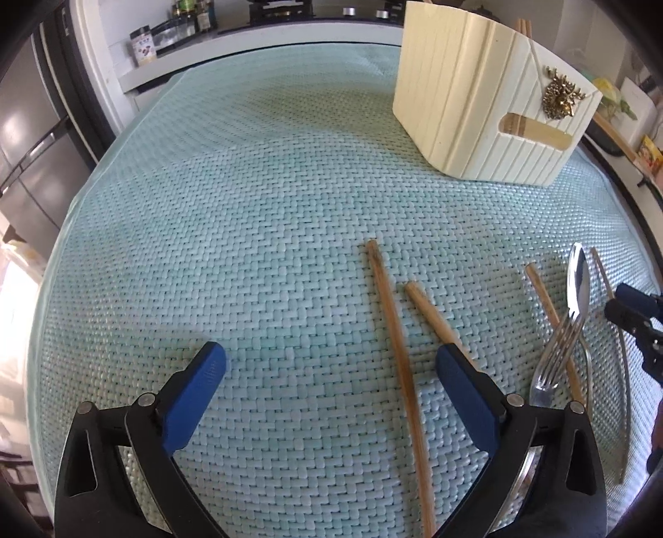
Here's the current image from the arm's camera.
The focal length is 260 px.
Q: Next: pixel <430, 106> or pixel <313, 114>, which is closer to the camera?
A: pixel <430, 106>
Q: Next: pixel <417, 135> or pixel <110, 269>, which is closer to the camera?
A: pixel <110, 269>
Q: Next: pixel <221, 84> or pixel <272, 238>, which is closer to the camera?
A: pixel <272, 238>
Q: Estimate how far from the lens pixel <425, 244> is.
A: approx. 0.133 metres
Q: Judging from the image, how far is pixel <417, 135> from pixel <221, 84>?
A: approx. 0.293 metres
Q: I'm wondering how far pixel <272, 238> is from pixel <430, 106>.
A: approx. 0.145 metres
